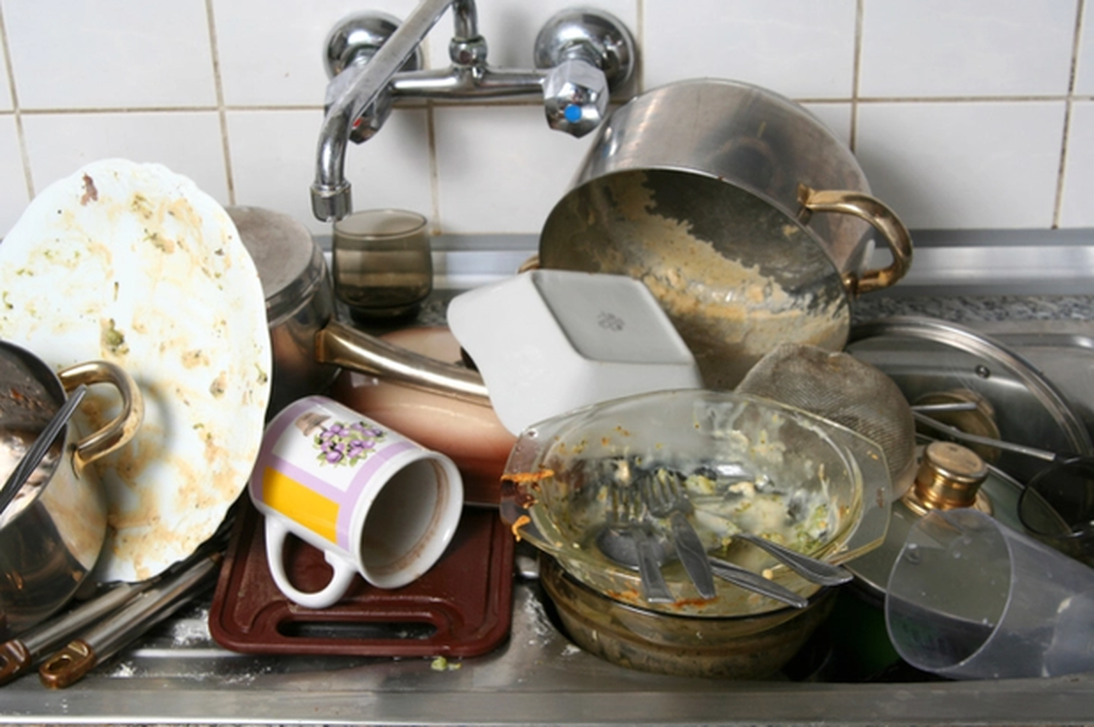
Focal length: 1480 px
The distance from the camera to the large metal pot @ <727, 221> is 108.5 cm.
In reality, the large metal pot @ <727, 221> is 23.7 cm wide.
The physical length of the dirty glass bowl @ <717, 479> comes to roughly 23.0 cm.
